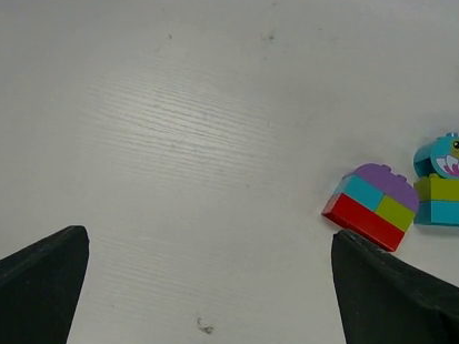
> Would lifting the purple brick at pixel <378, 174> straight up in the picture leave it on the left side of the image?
no
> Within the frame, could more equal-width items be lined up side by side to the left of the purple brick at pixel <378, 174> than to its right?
yes
